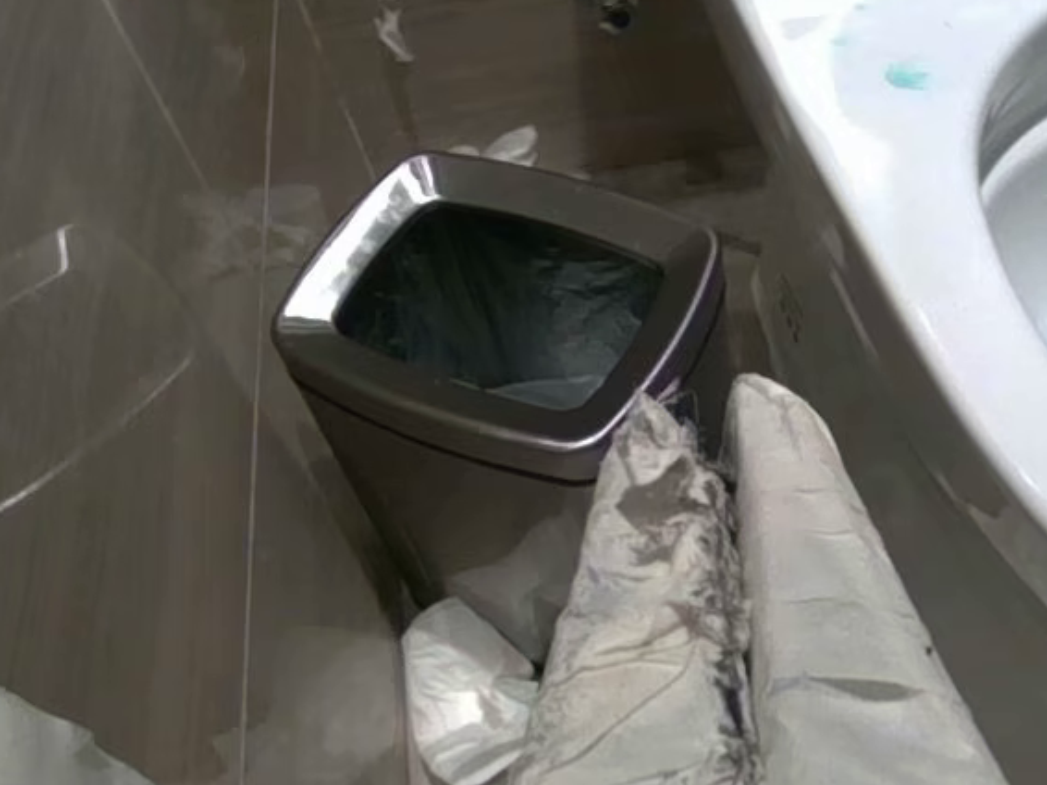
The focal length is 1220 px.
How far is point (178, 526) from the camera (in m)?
0.49
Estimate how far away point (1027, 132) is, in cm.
55.8
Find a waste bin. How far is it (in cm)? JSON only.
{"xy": [502, 302], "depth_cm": 75.2}
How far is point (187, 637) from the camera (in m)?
0.47
